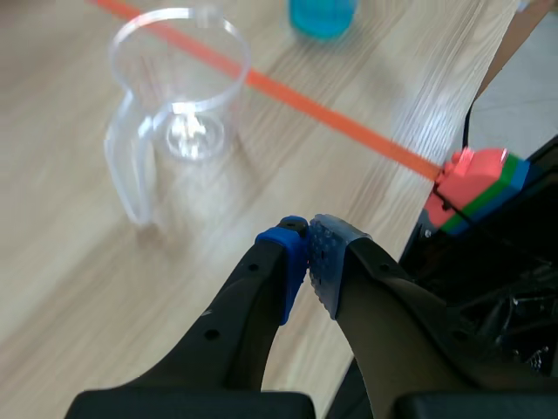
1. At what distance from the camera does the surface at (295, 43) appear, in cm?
37.7 cm
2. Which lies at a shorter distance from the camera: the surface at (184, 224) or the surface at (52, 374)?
The surface at (52, 374)
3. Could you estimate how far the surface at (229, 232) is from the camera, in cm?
27.2 cm
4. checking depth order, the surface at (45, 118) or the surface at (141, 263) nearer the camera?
The surface at (141, 263)
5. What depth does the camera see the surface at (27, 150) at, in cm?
28.8 cm
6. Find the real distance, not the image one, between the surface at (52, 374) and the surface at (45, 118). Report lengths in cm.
21.8 cm
